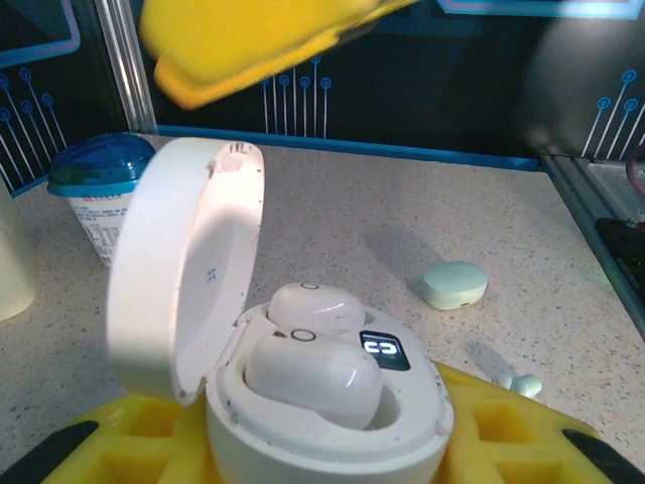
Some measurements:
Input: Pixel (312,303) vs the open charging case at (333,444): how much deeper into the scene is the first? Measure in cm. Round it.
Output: 3
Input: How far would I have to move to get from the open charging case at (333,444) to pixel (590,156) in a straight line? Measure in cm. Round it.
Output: 74
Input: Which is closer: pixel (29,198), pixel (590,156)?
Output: pixel (29,198)
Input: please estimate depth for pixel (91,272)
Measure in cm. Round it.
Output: 38
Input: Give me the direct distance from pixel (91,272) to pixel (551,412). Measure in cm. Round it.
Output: 42
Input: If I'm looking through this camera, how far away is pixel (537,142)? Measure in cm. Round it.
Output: 63
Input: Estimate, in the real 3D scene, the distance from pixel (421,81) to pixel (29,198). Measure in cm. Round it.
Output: 59
